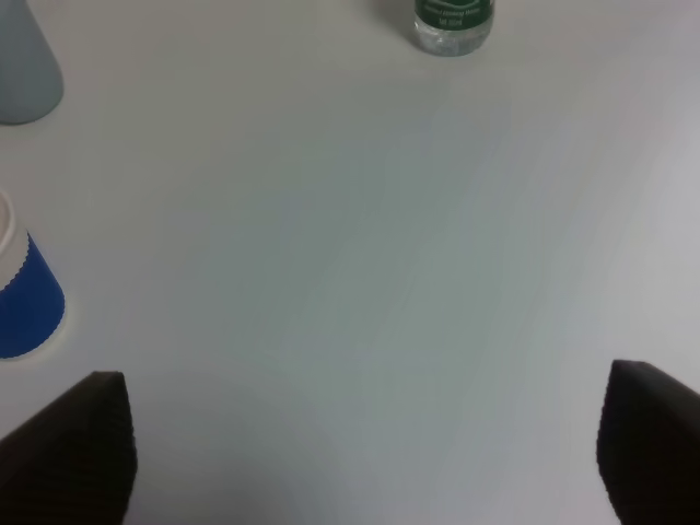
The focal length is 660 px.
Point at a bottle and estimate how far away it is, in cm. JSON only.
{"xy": [453, 27], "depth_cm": 49.6}
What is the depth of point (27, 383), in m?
0.35
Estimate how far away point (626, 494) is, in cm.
11.4
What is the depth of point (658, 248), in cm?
40.2
